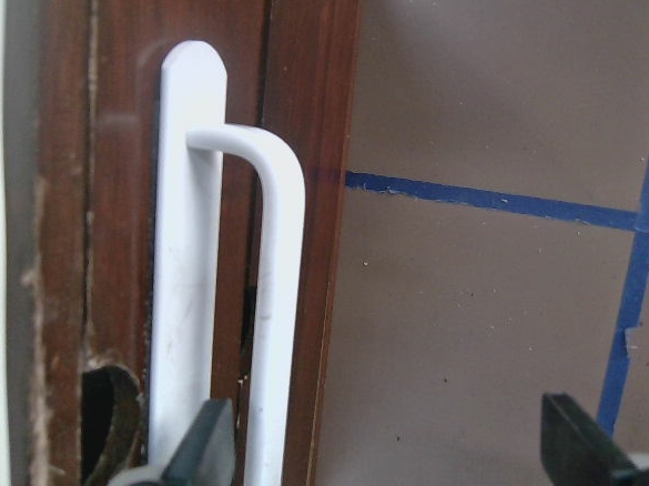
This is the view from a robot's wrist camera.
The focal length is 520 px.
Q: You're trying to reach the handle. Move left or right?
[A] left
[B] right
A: A
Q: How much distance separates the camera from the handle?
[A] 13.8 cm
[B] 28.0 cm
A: A
